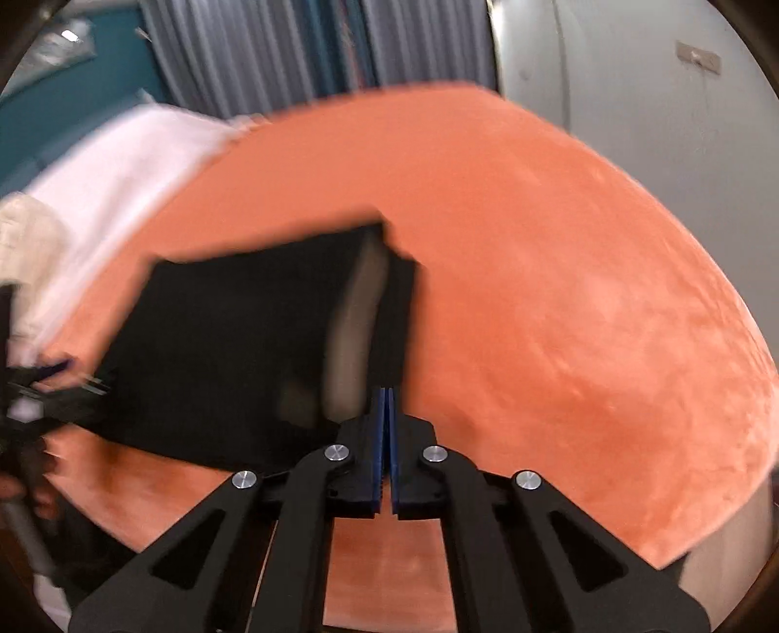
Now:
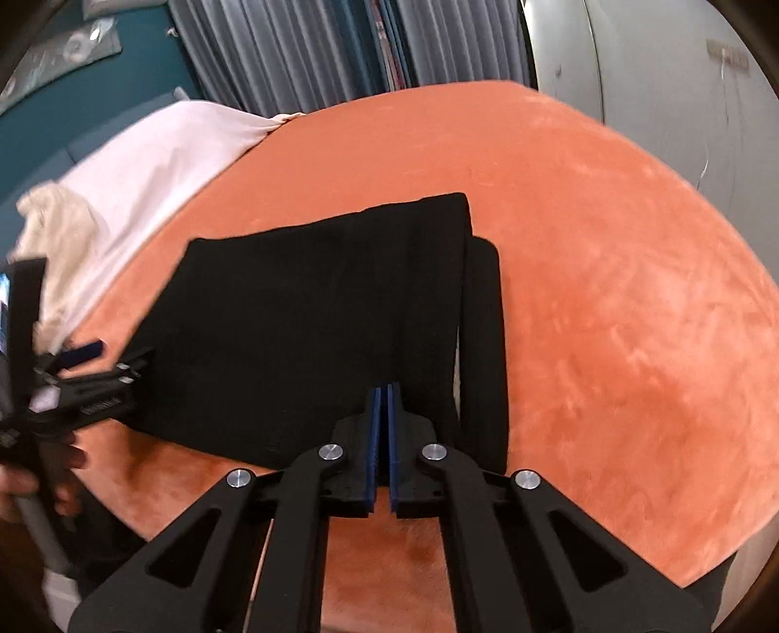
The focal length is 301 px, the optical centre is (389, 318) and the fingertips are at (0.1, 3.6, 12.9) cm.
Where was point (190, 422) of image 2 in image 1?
[158, 432]
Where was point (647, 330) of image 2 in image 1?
[573, 340]
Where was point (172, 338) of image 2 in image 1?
[137, 354]
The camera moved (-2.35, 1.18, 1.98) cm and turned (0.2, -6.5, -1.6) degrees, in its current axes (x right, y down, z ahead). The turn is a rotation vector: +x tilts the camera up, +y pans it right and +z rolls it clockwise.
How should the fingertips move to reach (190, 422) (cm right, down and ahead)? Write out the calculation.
Match in image 1: (158, 432)
Lens distortion: too large to triangulate
Estimated depth ≈ 15.8 cm
Right of the camera ≈ -13.2 cm
Down from the camera ≈ 6.9 cm
Offset = (right, down, depth) − fingertips = (-13.2, 6.9, 15.8) − (0.1, 3.6, 12.9) = (-13.3, 3.3, 2.9) cm
Between the fingers? no
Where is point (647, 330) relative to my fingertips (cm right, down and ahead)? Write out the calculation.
Match in image 1: (573, 340)
Lens distortion: too large to triangulate
Estimated depth ≈ 13.8 cm
Right of the camera ≈ 16.4 cm
Down from the camera ≈ 0.8 cm
Offset = (right, down, depth) − fingertips = (16.4, 0.8, 13.8) − (0.1, 3.6, 12.9) = (16.3, -2.8, 0.9) cm
Between the fingers? no
